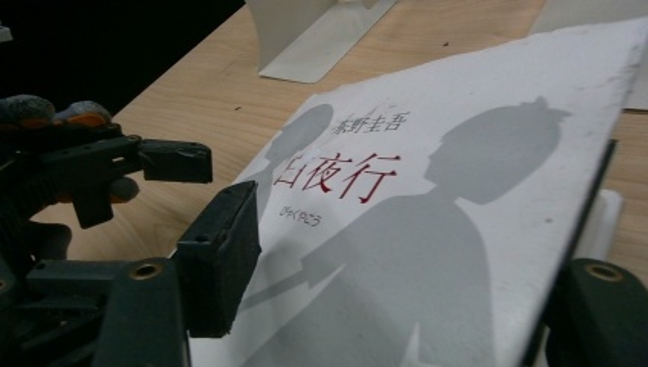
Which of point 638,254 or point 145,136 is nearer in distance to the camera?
point 638,254

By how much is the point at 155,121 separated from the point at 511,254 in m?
0.397

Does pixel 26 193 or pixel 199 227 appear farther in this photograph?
pixel 26 193

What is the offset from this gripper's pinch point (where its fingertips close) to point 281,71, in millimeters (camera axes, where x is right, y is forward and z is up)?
(-49, 209, 115)

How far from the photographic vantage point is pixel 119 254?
0.797ft

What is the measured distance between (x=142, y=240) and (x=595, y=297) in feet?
0.840

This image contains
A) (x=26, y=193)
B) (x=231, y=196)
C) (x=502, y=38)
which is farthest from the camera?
(x=502, y=38)

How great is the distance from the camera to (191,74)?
0.432 meters

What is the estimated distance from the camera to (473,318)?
0.260ft

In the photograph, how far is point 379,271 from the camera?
0.340 feet

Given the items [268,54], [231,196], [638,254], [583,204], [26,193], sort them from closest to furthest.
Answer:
[583,204], [231,196], [638,254], [26,193], [268,54]

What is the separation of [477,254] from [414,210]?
0.022m

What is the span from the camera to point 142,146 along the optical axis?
186mm

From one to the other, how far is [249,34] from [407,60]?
0.879 ft

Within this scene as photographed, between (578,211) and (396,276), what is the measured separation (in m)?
0.049

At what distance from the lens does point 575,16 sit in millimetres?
199

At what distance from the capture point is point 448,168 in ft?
0.322

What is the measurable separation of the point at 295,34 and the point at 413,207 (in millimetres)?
312

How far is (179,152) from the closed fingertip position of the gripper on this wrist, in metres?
0.121

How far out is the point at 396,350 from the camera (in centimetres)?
6.9

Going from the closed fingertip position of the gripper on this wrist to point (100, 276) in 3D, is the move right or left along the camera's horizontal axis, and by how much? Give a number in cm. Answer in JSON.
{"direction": "left", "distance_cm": 7.9}

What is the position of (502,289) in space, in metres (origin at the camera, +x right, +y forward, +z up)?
(0.045, 0.084, -0.027)

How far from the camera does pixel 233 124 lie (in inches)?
11.70

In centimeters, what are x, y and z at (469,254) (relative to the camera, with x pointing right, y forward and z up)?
(4.1, 9.3, -2.0)

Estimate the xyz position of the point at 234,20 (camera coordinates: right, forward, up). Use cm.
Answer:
(-13.6, 50.6, 24.8)

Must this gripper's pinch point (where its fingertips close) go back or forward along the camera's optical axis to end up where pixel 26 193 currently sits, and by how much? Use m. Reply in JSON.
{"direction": "forward", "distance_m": 0.043}

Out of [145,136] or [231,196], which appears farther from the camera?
[145,136]
